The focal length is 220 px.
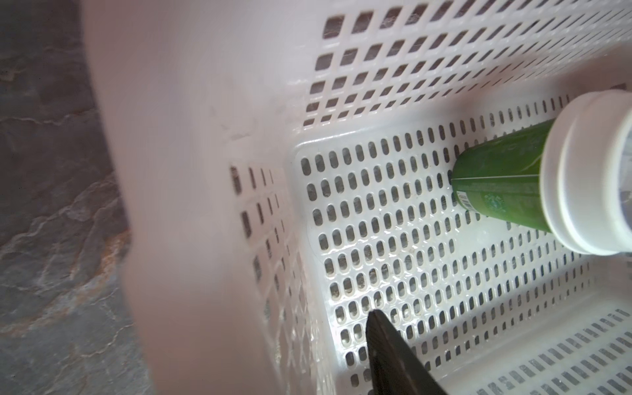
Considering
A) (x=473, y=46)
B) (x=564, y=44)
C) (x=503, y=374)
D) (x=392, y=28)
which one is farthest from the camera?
(x=503, y=374)

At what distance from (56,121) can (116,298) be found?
94 millimetres

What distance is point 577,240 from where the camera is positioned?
0.101 meters

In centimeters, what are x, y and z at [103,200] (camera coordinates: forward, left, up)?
(12.1, 11.6, -0.2)

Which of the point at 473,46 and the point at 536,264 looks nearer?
the point at 473,46

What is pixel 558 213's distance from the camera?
10.0cm

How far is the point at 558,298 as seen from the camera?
0.203 meters

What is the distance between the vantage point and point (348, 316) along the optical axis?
0.152m

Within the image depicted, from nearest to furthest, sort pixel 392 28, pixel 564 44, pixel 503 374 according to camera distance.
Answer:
pixel 392 28 → pixel 564 44 → pixel 503 374

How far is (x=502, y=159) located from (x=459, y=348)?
0.145 meters

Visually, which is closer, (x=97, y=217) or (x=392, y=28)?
(x=392, y=28)

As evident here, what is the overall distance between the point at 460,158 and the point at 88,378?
0.871ft

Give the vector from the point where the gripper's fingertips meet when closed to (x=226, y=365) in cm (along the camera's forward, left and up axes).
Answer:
(-5.7, 1.5, 2.3)

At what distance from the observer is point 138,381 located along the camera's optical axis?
0.128 metres

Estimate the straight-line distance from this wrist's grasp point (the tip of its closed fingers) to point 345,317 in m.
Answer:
0.066

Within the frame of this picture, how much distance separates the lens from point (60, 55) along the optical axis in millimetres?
115

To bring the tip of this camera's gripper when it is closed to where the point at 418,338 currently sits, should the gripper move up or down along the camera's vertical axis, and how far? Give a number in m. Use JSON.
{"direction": "down", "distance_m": 0.050}

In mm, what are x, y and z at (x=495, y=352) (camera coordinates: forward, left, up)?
(187, -154, -124)

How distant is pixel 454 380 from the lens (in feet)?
0.580

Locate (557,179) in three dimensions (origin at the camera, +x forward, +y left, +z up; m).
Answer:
(0.098, -0.107, 0.007)

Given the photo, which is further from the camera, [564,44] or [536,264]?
[536,264]

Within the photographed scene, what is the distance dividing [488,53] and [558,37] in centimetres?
4.3

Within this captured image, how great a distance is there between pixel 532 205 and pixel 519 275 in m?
0.115

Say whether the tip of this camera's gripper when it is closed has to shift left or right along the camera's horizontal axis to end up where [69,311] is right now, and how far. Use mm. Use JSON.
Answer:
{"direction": "left", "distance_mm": 133}

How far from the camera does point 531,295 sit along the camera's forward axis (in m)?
0.193

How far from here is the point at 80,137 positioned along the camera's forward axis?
0.387ft

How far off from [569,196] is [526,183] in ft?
0.057
